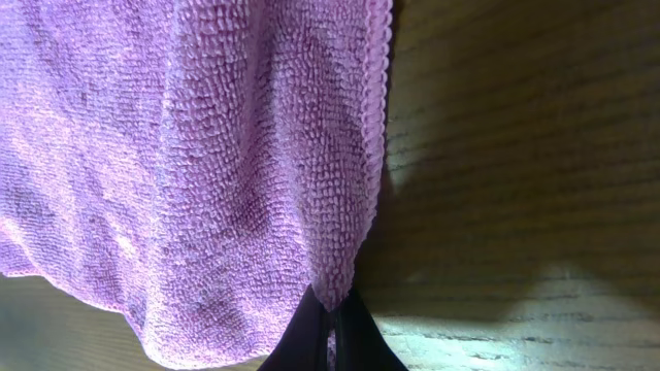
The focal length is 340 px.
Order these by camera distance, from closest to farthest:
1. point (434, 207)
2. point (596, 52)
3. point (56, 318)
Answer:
point (596, 52) < point (434, 207) < point (56, 318)

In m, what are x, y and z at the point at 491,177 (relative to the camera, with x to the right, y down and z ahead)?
(0.034, -0.001, 0.069)

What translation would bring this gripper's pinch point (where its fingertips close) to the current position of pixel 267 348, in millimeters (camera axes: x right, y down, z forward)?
(-21, 23, 22)

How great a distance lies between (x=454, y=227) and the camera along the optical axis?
7.6cm

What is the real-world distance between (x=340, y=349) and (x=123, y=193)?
107 millimetres

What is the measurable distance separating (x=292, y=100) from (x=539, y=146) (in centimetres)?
5.4

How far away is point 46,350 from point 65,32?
273 millimetres

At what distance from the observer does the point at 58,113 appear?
12.9 centimetres

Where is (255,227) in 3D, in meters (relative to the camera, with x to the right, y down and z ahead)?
(-0.022, 0.013, 0.101)

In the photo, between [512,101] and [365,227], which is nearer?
[512,101]

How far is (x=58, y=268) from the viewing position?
0.549 feet

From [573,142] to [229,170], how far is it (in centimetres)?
7.9

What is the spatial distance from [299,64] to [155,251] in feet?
0.272

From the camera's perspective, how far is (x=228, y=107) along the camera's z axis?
8.4cm

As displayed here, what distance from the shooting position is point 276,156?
90mm

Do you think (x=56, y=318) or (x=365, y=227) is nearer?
(x=365, y=227)

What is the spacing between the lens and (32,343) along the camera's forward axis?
276mm

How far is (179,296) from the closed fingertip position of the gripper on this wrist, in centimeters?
5.6

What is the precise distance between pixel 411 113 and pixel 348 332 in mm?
47

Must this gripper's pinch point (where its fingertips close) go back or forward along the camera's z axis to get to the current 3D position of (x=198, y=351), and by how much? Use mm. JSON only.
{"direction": "forward", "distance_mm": 32}

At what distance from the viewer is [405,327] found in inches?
3.62

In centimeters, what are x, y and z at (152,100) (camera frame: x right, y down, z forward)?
(-5.5, -2.6, 10.5)

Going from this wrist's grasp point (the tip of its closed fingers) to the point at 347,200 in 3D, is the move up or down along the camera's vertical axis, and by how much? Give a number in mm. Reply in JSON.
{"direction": "up", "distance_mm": 31}

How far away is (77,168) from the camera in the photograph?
13.6cm

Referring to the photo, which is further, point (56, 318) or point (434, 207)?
point (56, 318)

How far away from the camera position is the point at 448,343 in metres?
0.087

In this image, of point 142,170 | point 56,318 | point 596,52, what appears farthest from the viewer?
point 56,318
